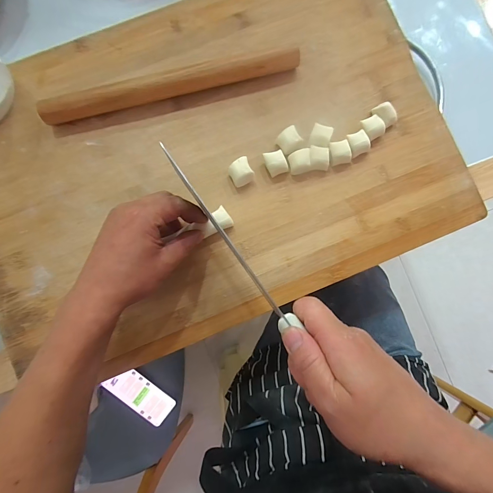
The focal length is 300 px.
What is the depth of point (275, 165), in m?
0.34
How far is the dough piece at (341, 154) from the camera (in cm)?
34.8
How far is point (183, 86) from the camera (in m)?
0.34
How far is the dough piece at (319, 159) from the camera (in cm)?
34.8
